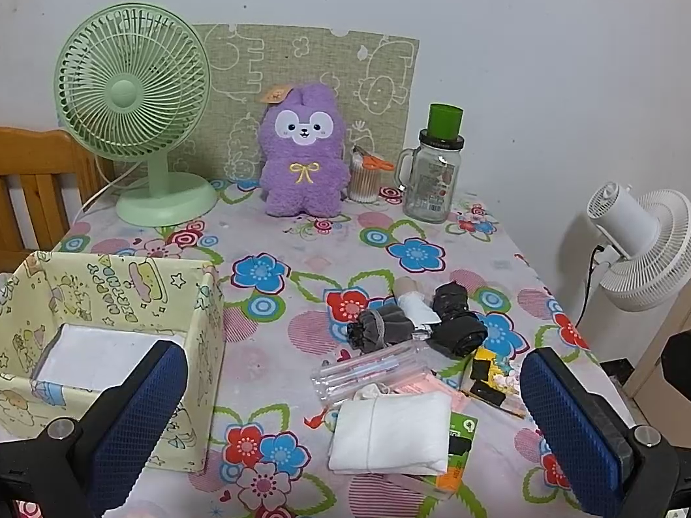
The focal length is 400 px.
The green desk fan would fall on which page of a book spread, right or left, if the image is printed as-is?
Left.
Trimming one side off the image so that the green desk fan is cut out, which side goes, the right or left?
Left.
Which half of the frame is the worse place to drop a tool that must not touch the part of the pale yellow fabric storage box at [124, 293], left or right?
Left.
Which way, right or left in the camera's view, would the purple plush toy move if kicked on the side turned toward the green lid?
Left.
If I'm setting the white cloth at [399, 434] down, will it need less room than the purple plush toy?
Yes.
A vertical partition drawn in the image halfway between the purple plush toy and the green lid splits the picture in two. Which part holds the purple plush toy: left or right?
Left.
